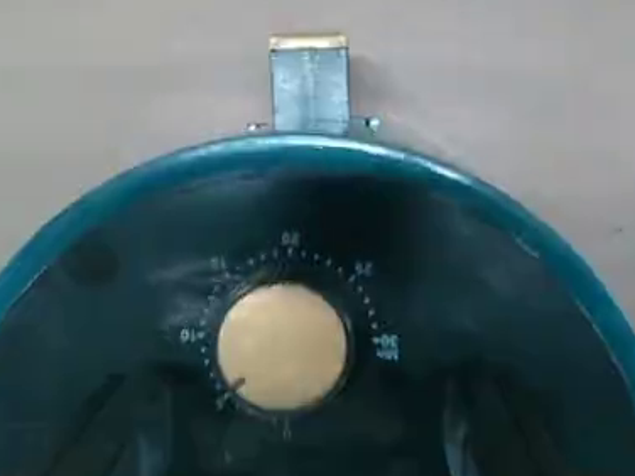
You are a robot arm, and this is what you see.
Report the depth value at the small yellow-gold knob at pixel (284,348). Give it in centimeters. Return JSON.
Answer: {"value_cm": 16}
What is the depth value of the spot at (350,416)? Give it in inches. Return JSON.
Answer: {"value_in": 7}
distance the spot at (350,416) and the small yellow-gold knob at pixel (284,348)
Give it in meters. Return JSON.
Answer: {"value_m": 0.03}
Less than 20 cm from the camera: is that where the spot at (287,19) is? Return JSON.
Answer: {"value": false}
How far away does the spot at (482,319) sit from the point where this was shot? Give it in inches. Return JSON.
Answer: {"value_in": 7}
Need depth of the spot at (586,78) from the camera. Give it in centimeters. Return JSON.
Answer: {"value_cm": 40}
